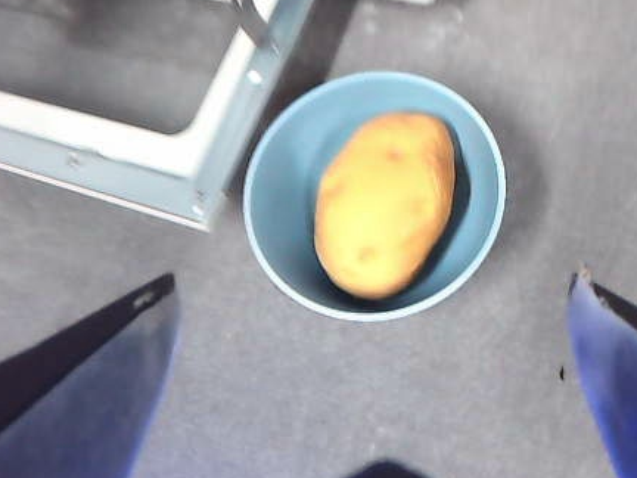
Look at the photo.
Which side of the fingers is the bowl near x=276, y=167 on, and how far over? No need to be exact. Answer: left: 5 centimeters
The bowl near x=276, y=167 — depth? No need to be exact. Answer: 33 centimeters
